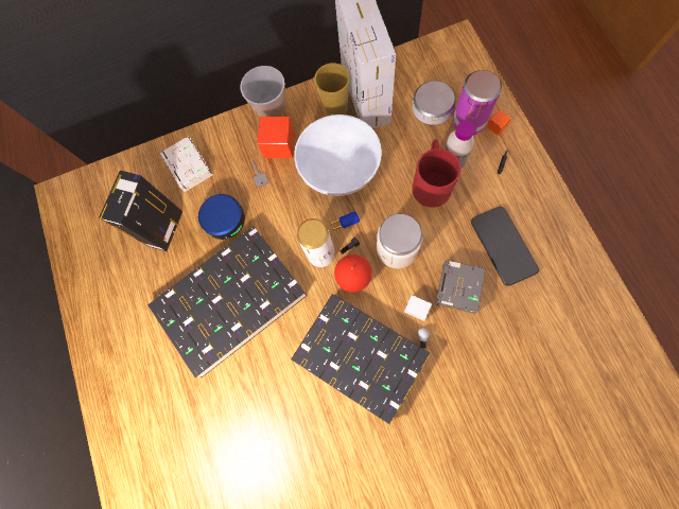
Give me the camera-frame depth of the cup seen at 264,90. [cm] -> 93.5
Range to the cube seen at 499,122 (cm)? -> 86.5
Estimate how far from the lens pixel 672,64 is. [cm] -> 180.0
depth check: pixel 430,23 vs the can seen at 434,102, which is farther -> pixel 430,23
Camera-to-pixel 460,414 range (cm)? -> 75.9
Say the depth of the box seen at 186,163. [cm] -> 89.4
